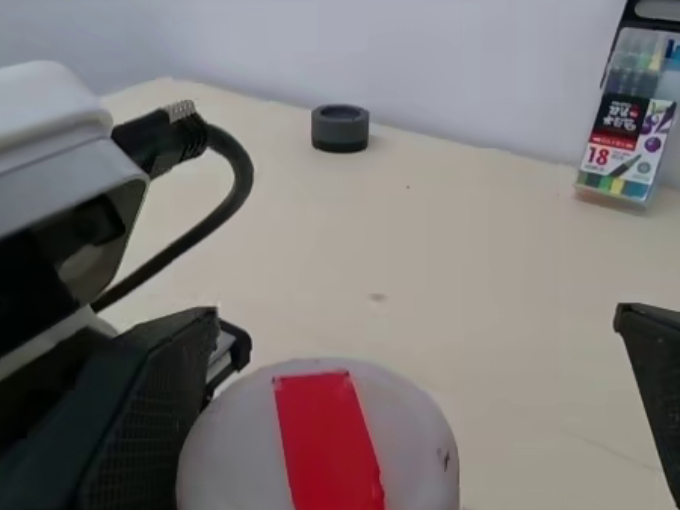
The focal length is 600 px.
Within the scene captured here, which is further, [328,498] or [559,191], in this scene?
[559,191]

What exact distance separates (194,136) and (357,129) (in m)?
0.524

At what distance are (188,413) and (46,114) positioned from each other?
5.8cm

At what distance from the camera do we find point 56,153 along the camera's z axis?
104 mm

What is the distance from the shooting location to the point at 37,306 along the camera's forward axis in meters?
0.115

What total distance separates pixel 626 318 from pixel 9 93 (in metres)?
0.112

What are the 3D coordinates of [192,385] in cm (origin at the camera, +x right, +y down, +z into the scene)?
(-2.2, 1.9, 8.9)

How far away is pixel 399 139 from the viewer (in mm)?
708

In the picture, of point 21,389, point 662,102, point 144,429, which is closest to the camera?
point 144,429

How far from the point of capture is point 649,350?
0.295ft

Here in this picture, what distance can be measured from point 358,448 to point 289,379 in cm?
1.4

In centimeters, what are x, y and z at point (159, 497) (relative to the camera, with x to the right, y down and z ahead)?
(-2.2, 3.0, 7.4)

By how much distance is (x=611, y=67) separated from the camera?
1.828 feet

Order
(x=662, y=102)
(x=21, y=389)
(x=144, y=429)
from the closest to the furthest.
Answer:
(x=144, y=429) → (x=21, y=389) → (x=662, y=102)

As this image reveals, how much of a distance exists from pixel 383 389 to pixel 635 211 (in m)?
0.550

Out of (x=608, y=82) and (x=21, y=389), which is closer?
(x=21, y=389)

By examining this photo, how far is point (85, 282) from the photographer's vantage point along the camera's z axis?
12.7cm

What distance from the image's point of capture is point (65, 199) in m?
0.101

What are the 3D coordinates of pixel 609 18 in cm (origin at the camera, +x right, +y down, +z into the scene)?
(26.8, -23.4, 58.4)

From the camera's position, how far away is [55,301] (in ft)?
0.388

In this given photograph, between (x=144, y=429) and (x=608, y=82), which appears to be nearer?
(x=144, y=429)

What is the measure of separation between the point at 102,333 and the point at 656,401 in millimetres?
119

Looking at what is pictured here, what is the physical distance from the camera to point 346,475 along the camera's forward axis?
0.252 ft
